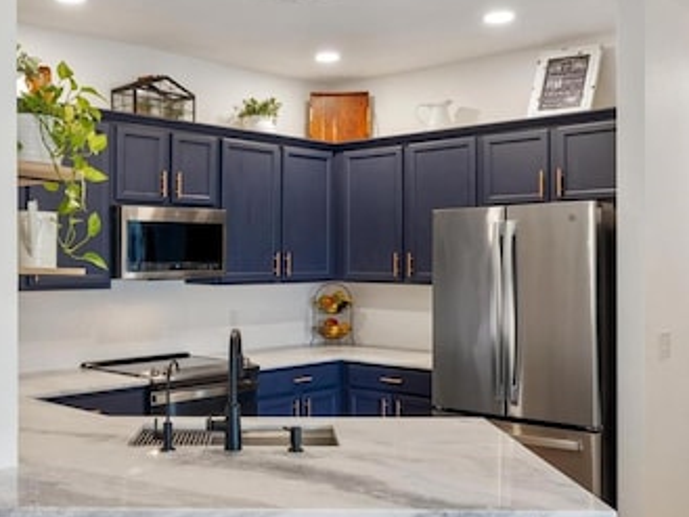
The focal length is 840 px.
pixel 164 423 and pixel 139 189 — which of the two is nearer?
pixel 164 423

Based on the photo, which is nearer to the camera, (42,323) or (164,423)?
(164,423)

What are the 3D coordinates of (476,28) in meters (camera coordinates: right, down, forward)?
(0.69, -1.22, 4.57)

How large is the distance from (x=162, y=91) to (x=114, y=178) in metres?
0.68

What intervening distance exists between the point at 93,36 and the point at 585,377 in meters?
3.07

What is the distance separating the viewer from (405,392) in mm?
4862

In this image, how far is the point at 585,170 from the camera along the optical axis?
4394 millimetres

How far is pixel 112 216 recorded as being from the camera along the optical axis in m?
4.16

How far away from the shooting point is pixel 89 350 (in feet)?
14.6

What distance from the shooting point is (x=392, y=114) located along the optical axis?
565cm

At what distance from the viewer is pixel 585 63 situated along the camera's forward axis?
15.3 feet

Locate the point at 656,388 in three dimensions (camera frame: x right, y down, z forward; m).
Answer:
(1.43, 0.60, 4.07)

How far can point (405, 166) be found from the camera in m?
5.18

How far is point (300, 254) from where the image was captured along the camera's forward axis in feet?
17.3

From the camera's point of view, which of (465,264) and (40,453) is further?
(465,264)

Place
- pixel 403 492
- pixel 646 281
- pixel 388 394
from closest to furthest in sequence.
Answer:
pixel 403 492
pixel 646 281
pixel 388 394

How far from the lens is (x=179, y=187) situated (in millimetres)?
4518

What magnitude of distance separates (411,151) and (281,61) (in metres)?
0.98

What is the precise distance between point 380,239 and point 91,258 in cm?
299

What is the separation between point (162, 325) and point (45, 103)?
2.59 m

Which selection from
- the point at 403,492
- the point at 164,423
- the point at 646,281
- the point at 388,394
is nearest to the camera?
the point at 403,492

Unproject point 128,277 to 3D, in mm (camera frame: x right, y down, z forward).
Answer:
(-1096, 96, 4166)

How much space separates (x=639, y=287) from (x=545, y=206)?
22.0 inches
